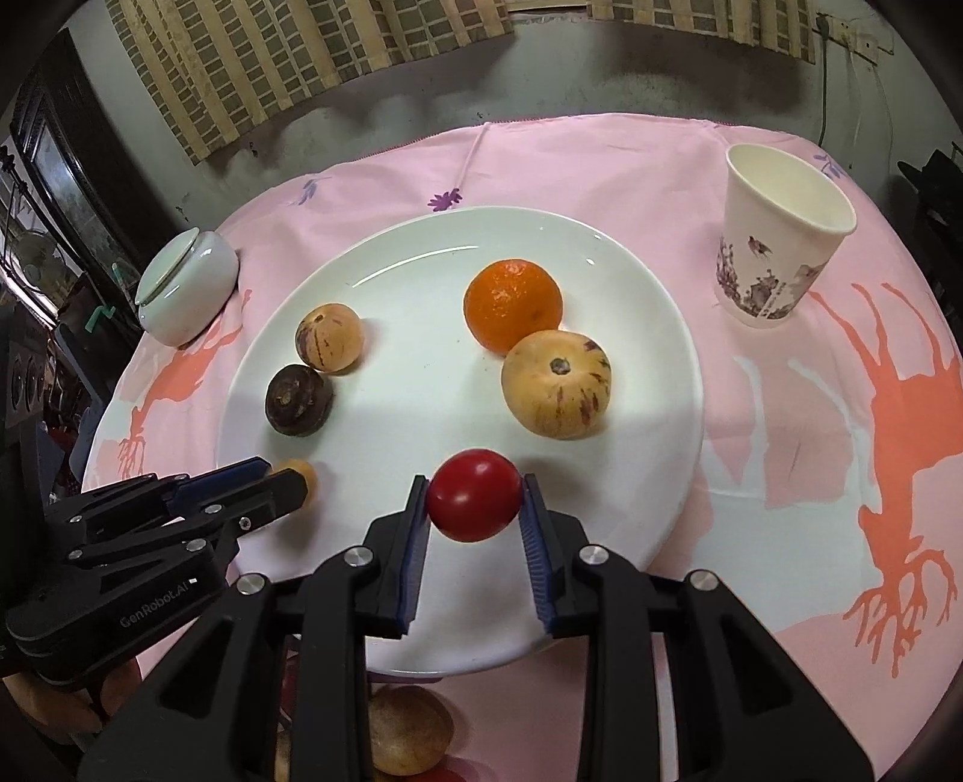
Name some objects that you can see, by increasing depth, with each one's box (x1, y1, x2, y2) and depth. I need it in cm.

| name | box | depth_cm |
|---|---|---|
| small yellow fruit | [501, 330, 612, 439] | 14.0 |
| dark brown mushroom | [265, 365, 334, 436] | 18.9 |
| small yellow fruit | [295, 303, 364, 373] | 19.1 |
| white plate | [217, 207, 702, 676] | 19.5 |
| white ceramic jar | [135, 228, 239, 347] | 27.6 |

